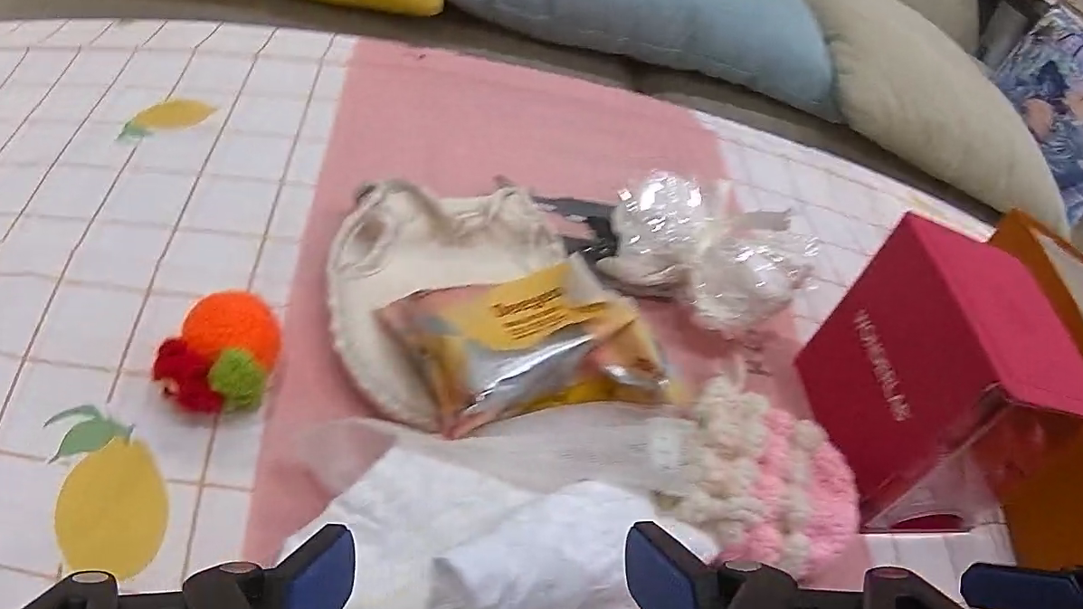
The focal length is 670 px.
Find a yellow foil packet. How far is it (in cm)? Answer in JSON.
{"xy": [549, 337], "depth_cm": 25.2}
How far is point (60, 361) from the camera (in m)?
0.248
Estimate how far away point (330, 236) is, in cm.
33.3
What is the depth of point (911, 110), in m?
0.554
